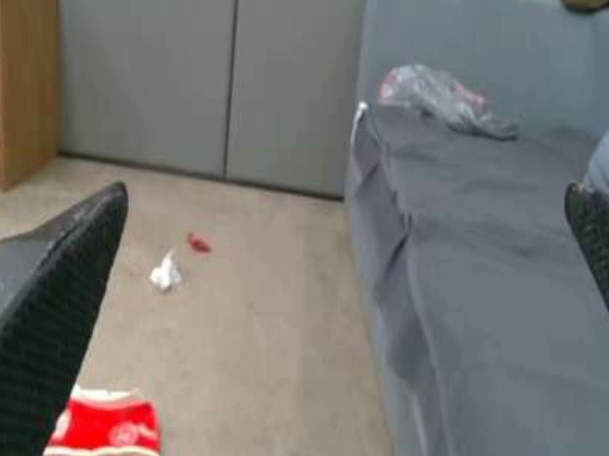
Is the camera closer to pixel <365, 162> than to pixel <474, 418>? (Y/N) N
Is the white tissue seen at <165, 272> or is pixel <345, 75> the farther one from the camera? pixel <345, 75>
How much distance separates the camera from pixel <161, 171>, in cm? 159.7
